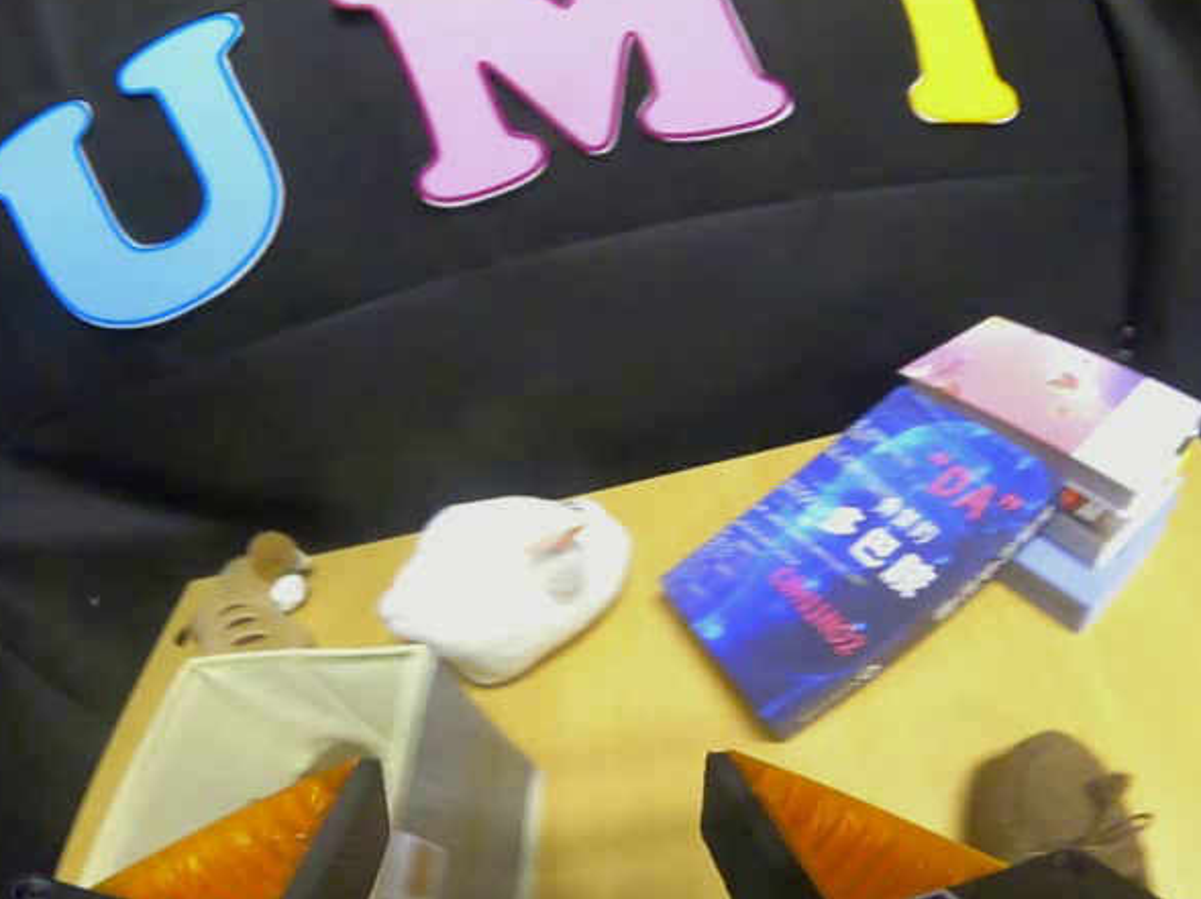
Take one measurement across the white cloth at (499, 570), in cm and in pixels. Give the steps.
Physical size ≈ 13.9 cm
Edges: (427, 525), (586, 625)
Apparent size = sqrt((586 - 427)^2 + (625 - 525)^2) = 188 px
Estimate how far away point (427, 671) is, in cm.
31.1
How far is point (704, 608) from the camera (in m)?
0.447
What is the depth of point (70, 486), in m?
0.715
